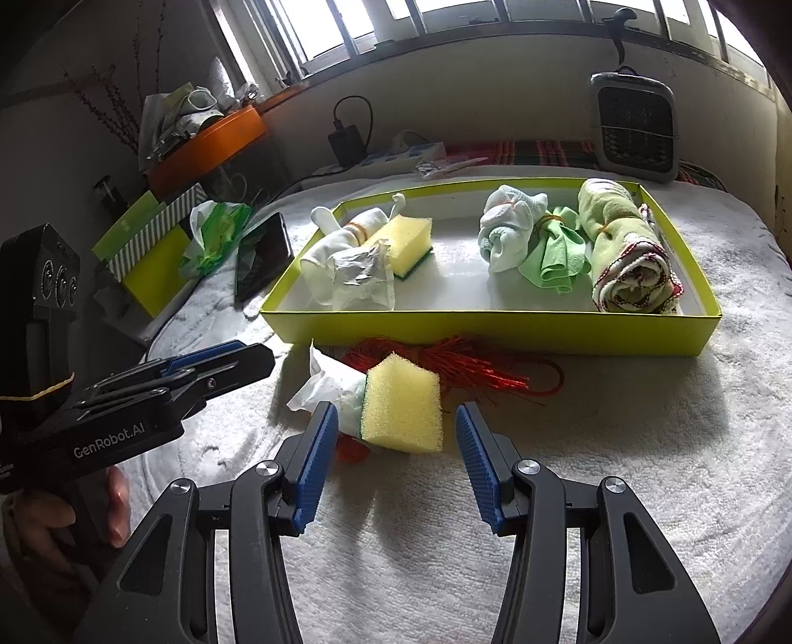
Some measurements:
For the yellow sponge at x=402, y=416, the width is 3.2 centimetres.
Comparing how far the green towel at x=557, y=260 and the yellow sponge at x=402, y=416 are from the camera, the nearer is the yellow sponge.
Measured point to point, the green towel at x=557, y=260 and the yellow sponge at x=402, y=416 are 12.2 centimetres apart.
